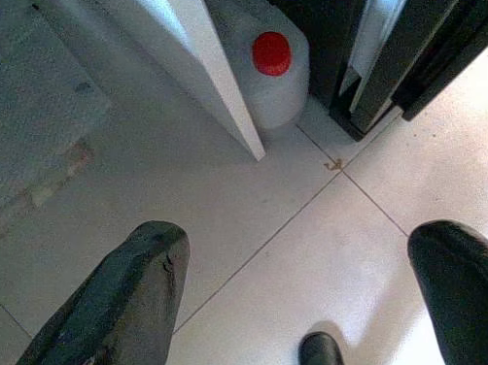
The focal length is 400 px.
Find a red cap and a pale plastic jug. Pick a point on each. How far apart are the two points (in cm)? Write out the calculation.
Red cap: at (270, 53), depth ≈ 42.9 cm
Pale plastic jug: at (268, 74), depth ≈ 44.5 cm
Gap across the image ≈ 1.7 cm
Depth gap = 44.5 - 42.9 = 1.6 cm
Straight-line distance = √(gap across the image² + depth gap²) = √(1.7² + 1.6²) = 2.3 cm
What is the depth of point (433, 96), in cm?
51.6
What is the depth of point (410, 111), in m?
0.567
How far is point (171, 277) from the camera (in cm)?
8.9
